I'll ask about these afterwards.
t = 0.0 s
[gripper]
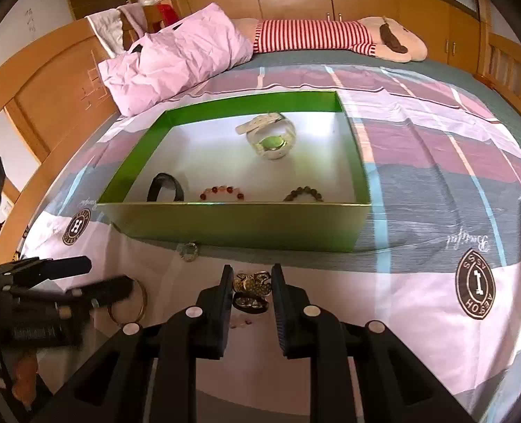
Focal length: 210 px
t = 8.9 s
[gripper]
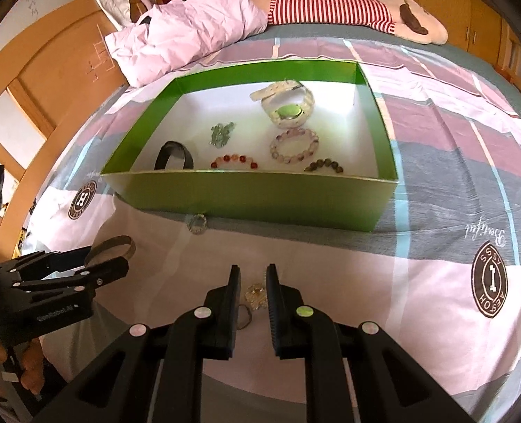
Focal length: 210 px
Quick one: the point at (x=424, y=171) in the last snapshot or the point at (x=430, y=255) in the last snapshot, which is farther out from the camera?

The point at (x=424, y=171) in the last snapshot

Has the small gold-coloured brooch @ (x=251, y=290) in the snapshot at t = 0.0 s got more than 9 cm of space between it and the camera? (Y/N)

Y

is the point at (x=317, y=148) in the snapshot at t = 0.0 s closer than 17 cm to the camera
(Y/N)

N

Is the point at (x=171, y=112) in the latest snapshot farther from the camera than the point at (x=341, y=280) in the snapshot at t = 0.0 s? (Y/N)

Y

